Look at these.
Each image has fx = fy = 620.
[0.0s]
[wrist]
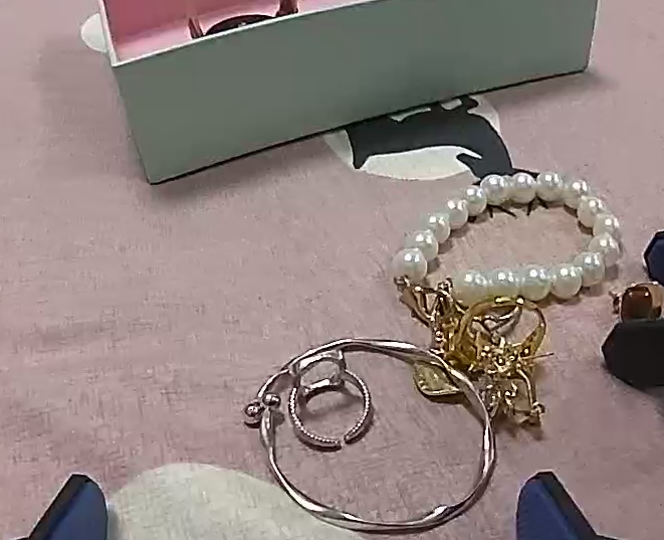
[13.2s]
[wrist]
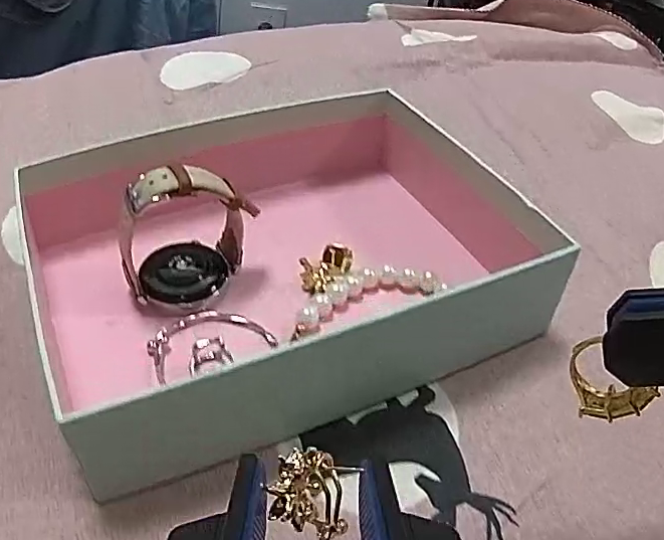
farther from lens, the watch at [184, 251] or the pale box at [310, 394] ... The watch
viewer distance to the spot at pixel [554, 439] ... 8.6 in
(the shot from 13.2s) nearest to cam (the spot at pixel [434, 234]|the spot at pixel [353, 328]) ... The spot at pixel [353, 328]
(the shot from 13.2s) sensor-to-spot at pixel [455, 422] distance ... 8.8 in
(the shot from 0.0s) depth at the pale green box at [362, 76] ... 8.5 in
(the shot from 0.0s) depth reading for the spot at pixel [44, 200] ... 7.7 in
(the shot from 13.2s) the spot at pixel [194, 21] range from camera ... 42.4 in
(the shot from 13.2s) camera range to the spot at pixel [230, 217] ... 10.3 in
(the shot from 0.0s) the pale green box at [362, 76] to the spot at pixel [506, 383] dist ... 5.0 in
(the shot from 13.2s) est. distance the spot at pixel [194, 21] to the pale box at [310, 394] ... 41.0 in
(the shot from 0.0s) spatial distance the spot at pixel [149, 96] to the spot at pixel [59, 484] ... 4.9 in
